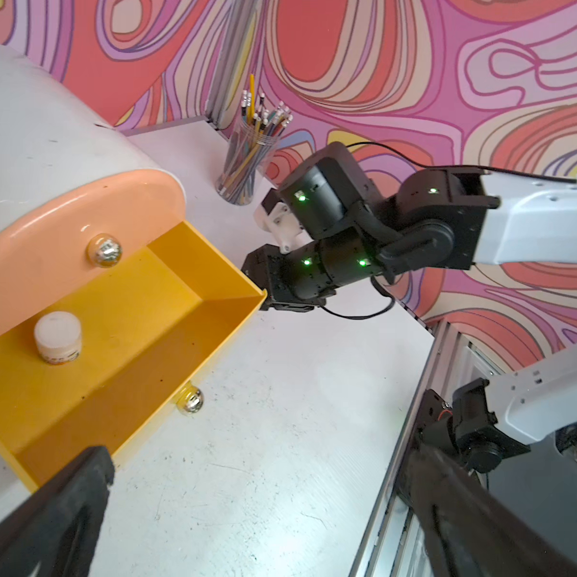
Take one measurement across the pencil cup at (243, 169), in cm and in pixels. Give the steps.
Actual size: about 14.5 cm
Edges: (232, 203), (257, 129)
Size in the image = sqrt((257 - 232)^2 + (203 - 129)^2) = 78 px
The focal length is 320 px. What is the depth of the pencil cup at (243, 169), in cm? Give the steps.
Depth = focal length * actual size / size in the image = 320 * 14.5 / 78 = 59.5 cm
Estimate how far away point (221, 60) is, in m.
0.75
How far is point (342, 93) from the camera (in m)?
0.64
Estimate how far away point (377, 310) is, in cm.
64.5
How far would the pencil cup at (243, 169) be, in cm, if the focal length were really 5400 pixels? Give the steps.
Depth = focal length * actual size / size in the image = 5400 * 14.5 / 78 = 1003.8 cm
